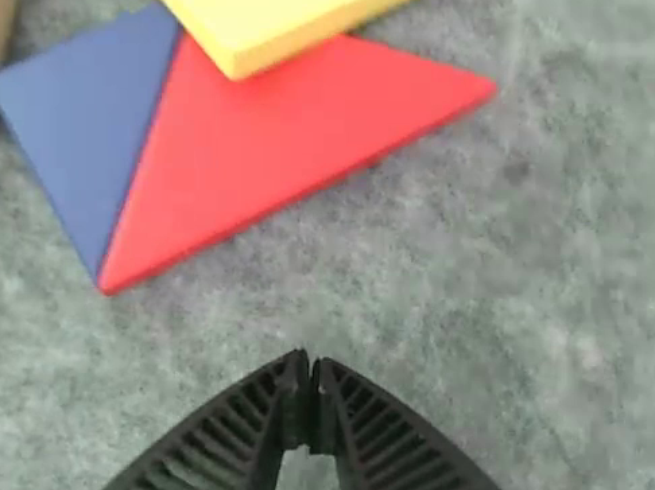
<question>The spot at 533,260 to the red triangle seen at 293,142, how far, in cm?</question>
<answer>About 6.2cm, straight-line.</answer>
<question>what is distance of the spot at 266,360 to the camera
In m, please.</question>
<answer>I'd say 0.135m.</answer>
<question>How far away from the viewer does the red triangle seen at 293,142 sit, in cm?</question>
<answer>That's 13.3cm.</answer>
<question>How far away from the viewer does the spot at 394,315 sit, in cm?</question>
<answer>About 13.9cm.</answer>
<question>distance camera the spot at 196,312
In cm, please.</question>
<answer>13.5cm from the camera.</answer>
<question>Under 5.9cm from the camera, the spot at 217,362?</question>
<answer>No</answer>
